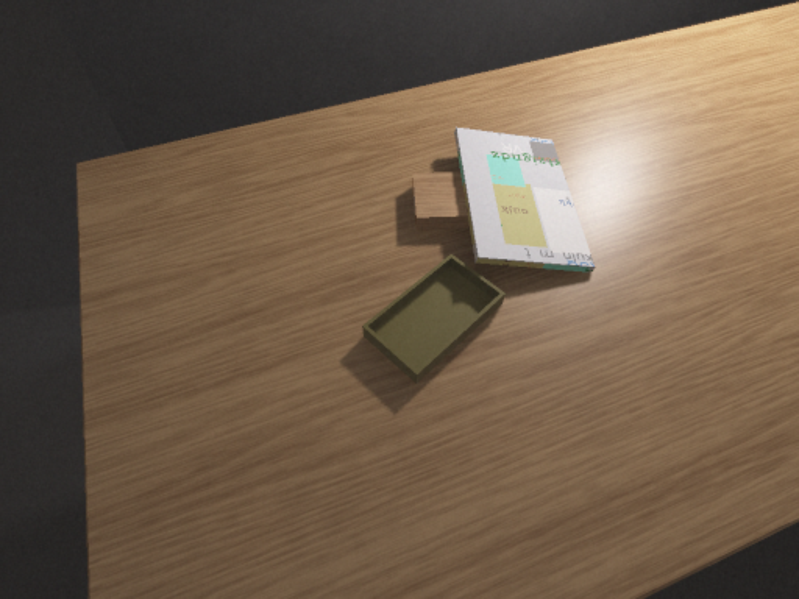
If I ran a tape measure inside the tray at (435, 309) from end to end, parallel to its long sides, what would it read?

4.0 inches.

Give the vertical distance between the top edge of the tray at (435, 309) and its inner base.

0.5 inches.

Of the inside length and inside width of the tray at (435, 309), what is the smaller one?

2.2 inches.

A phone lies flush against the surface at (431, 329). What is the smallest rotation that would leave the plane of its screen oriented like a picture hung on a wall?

90 degrees.

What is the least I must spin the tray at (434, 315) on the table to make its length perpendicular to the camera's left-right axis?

45 degrees.

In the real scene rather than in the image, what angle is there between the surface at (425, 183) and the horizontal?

0 degrees.

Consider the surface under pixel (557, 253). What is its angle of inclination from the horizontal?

10 degrees.

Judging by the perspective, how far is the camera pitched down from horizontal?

55 degrees.

